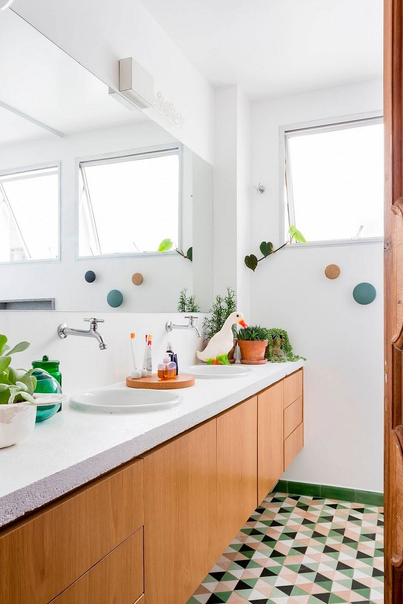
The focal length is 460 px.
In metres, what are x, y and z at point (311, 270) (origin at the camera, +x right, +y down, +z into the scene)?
(0.76, -0.22, 3.17)

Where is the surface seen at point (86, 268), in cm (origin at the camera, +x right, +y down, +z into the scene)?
(-47, -13, 186)

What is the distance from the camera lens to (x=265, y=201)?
10.9 ft

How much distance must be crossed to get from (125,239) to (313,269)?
1514 millimetres

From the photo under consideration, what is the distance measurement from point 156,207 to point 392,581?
2.02 m

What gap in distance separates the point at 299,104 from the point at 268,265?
116 cm

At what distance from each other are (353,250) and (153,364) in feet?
5.30

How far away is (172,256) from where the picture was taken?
2.55 m

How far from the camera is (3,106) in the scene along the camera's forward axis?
56.7 inches

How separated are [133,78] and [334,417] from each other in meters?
2.38

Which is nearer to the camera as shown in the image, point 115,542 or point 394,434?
point 394,434

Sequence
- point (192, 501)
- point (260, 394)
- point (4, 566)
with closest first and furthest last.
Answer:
point (4, 566), point (192, 501), point (260, 394)

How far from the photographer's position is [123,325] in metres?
2.09

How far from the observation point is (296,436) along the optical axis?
2936 millimetres

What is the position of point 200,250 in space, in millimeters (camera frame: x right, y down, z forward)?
(-6, -325, 2901)

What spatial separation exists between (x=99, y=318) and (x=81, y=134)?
2.43ft

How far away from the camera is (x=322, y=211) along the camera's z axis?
10.8 ft

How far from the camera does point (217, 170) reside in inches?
124

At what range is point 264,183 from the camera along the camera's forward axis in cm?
334

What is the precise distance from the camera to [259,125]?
11.1 ft

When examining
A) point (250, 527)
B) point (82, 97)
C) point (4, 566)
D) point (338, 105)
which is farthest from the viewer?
point (338, 105)

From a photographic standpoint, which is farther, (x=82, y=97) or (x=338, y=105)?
(x=338, y=105)

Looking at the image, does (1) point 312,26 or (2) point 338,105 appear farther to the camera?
(2) point 338,105
